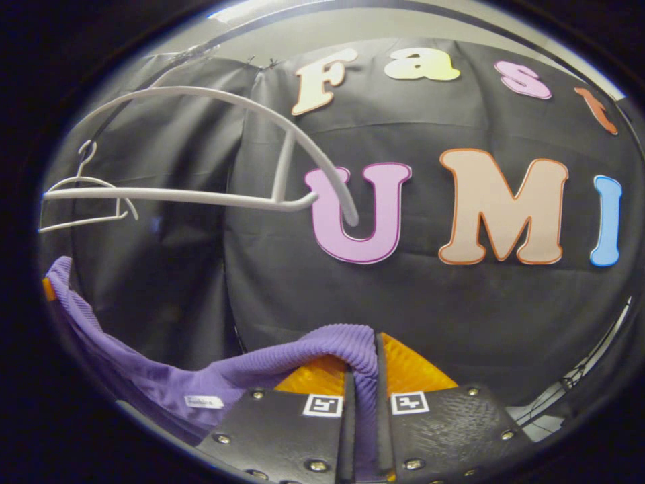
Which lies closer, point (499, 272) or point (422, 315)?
point (499, 272)

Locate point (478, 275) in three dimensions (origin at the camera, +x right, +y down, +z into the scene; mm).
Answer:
(341, 86, 378)

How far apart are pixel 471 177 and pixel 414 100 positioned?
0.977ft

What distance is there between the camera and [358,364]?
9.3 centimetres

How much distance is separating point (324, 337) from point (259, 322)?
2.085ft

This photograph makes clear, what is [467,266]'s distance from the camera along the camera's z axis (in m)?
0.391

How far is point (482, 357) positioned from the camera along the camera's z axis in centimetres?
36.6

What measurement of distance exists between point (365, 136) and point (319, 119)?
0.618 feet

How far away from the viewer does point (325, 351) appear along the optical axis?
0.105 meters

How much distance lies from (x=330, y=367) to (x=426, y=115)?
1.941ft

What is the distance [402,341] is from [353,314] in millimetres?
154

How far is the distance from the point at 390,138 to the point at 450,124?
0.526 feet

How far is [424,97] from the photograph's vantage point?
15.85 inches

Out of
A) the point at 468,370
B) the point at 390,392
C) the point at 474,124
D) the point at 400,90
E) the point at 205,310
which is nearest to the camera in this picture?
the point at 390,392

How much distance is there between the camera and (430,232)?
42.9cm

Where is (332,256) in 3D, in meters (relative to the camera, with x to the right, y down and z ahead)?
(0.026, 0.042, 0.550)

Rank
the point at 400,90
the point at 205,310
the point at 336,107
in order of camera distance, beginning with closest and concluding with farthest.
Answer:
the point at 400,90 → the point at 336,107 → the point at 205,310

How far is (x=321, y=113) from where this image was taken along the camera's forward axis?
56.7 centimetres

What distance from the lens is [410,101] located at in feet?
1.393

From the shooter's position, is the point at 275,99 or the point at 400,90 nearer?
the point at 400,90

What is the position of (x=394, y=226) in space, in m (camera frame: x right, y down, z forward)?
(0.164, -0.042, 0.471)

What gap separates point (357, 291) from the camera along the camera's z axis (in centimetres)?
52.0
